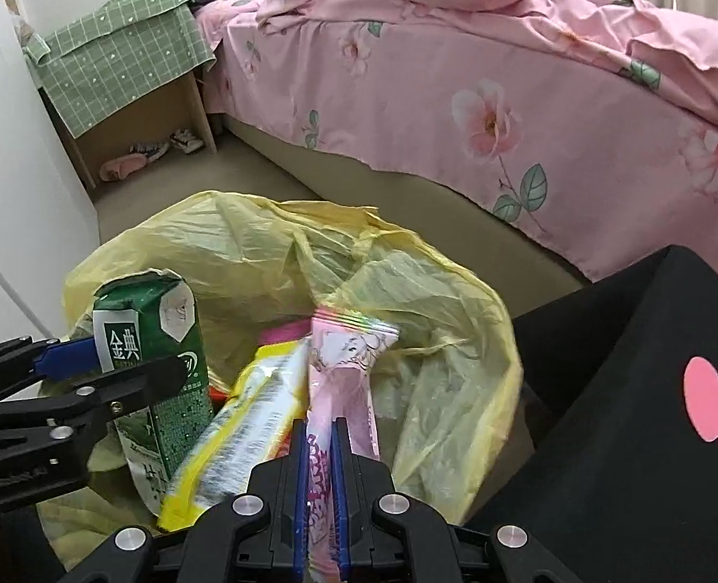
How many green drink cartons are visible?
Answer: One
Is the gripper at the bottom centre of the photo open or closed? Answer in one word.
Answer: Closed
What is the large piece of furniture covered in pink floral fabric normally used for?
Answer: Sleeping on
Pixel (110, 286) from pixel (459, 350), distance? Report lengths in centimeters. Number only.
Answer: 15
